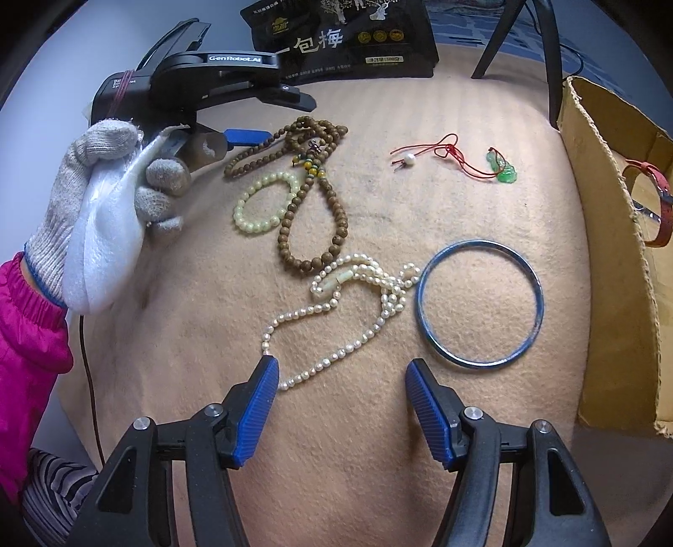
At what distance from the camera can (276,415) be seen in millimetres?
129

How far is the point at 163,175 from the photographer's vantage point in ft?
0.39

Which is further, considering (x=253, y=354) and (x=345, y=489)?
(x=253, y=354)

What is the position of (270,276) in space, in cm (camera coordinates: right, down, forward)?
(-4.4, -1.0, 16.2)

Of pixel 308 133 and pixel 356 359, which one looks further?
pixel 308 133

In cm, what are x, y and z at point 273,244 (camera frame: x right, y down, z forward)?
(-4.5, -3.3, 17.1)

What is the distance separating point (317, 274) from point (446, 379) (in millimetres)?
92

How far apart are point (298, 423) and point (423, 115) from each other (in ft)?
0.84

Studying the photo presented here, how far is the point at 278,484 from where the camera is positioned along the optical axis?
113 mm

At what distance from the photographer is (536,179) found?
0.13m

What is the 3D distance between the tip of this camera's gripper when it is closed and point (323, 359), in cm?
1.0

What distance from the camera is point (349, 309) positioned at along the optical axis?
139 millimetres

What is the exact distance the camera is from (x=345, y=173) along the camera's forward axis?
17.7 cm

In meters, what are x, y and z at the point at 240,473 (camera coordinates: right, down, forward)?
(-0.060, 0.110, 0.121)

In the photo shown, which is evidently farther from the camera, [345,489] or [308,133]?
[308,133]

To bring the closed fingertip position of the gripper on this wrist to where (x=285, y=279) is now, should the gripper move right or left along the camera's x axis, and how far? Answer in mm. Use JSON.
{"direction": "left", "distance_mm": 34}

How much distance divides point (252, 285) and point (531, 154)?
23.3cm

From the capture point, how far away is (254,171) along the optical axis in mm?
214

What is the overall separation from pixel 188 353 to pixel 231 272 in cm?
6.8

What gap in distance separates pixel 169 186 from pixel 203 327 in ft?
0.33

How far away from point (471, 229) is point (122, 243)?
204 mm

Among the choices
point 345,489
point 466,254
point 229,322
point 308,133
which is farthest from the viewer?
point 308,133

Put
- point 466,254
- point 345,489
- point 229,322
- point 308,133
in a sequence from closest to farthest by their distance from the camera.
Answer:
point 345,489
point 466,254
point 229,322
point 308,133

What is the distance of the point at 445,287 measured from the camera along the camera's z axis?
12.7cm

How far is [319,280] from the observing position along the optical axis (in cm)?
14.8

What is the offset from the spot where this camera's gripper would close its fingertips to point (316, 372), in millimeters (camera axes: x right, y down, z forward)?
(-13, 5, 2)

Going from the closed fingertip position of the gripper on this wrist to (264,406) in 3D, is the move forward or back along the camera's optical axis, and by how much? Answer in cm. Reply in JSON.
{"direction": "back", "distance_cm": 3.6}
